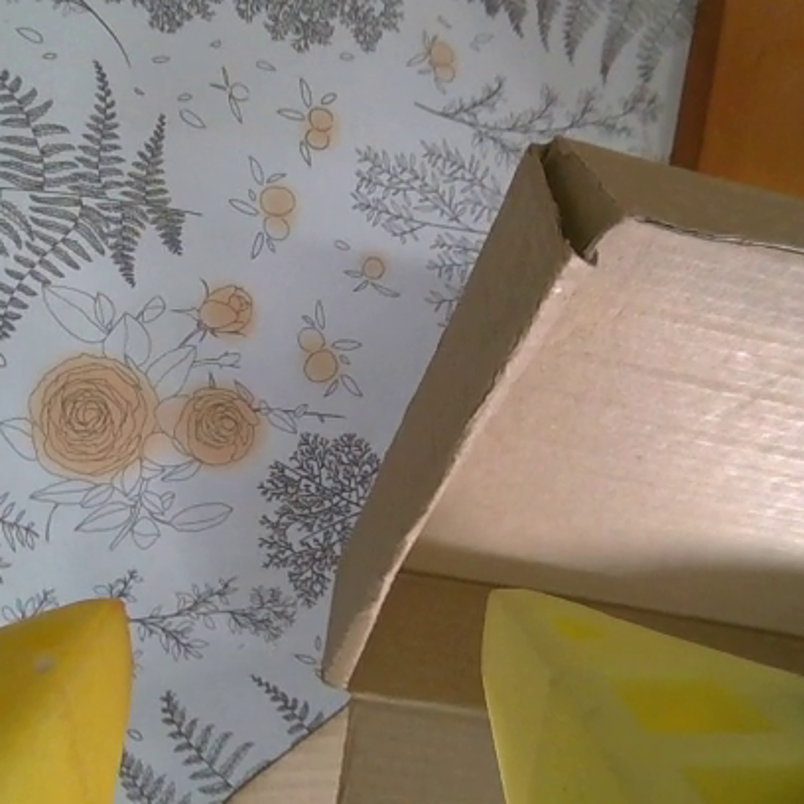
How far across, left or right, is the box seen at column 657, row 430 from the jaws?
A) 90 millimetres to the left B) 90 millimetres to the right
-> B) 90 millimetres to the right
Where is the orange-brown board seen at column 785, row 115 vertically relative to where my hand is pointing, in the wrist camera image (mm)?
-> 19 millimetres up
Sideways, where's the orange-brown board compared to the fingertips?
A) 214 millimetres to the left B) 214 millimetres to the right
-> B) 214 millimetres to the right
How far to go forward till I'm level with the box seen at column 657, row 430?
A) 96 millimetres B) 11 millimetres C) 22 millimetres D) 46 millimetres
-> A) 96 millimetres
fingertips to the orange-brown board, forward component along the approach axis only?
A) 279 millimetres B) 128 millimetres
-> A) 279 millimetres
